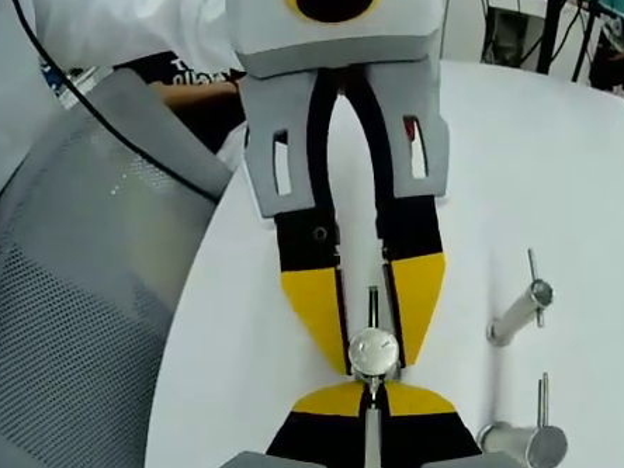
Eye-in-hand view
Operator: distance camera the spot at pixel (263, 425)
Robot: About 15.2 centimeters
Operator: distance camera the spot at pixel (326, 191)
Robot: About 11.8 centimeters
Operator: distance camera the spot at pixel (571, 144)
Robot: About 22.4 centimeters
Operator: distance camera the spot at pixel (315, 159)
Robot: About 11.5 centimeters
Operator: distance camera the spot at pixel (219, 305)
Robot: About 20.8 centimeters
Operator: distance camera the spot at pixel (345, 367)
Robot: About 11.2 centimeters
